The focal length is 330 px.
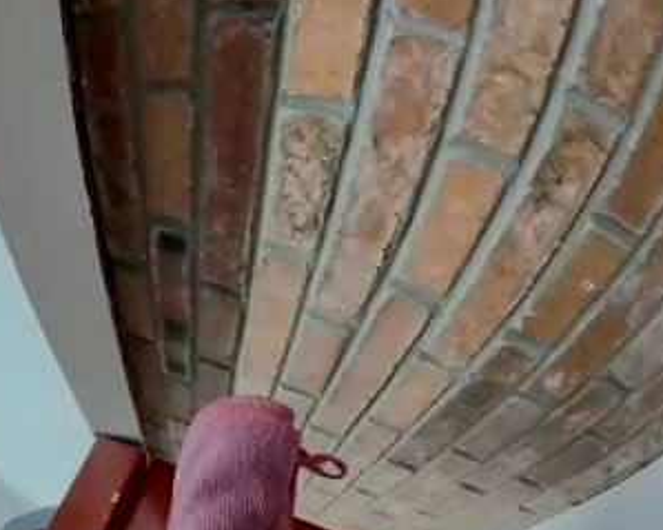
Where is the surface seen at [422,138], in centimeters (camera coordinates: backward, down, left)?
(-25.7, -8.9, -6.5)

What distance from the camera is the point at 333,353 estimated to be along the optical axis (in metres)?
0.364

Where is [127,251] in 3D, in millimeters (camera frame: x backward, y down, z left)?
(-333, -28, 217)

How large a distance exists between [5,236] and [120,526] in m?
0.208

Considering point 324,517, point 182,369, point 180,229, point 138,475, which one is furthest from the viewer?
point 324,517

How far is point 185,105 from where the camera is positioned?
259mm

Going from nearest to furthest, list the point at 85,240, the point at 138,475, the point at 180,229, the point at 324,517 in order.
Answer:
the point at 138,475 < the point at 85,240 < the point at 180,229 < the point at 324,517

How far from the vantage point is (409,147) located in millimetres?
261

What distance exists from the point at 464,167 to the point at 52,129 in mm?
290

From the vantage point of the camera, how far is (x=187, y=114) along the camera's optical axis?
26.2 cm

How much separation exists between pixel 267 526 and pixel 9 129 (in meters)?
0.263

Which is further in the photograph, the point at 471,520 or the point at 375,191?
the point at 471,520

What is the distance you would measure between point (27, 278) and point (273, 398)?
1.080 ft

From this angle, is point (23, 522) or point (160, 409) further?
point (160, 409)

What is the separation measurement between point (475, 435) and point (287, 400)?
242mm

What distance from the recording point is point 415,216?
0.284 metres

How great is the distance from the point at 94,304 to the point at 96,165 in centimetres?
14.1

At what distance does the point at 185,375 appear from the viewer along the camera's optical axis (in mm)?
428

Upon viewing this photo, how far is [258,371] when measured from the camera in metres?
0.397

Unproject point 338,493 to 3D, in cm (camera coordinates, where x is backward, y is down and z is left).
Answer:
(-52.1, 39.7, -3.7)

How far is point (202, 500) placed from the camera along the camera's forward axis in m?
0.077

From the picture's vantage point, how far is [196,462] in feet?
0.282

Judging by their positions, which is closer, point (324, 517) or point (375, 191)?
point (375, 191)
